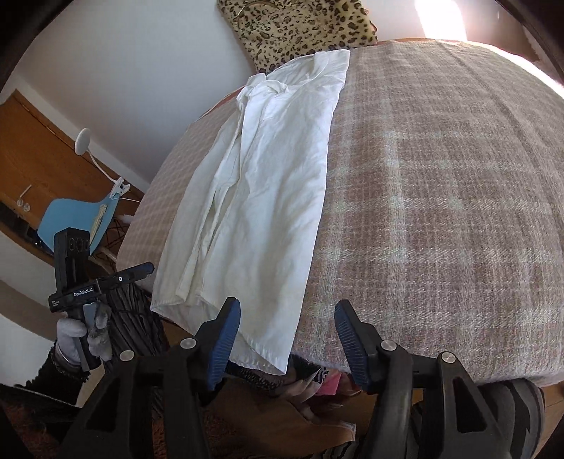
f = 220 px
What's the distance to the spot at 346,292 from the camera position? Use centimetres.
The spot at 346,292 sits about 15 cm away.

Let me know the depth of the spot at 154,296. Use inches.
Roughly 10 in from the viewpoint.

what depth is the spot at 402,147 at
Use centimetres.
17 cm, roughly.

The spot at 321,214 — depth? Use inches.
The depth is 8 in.

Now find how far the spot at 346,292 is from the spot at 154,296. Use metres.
The distance is about 0.24 m.

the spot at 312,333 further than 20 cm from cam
No.

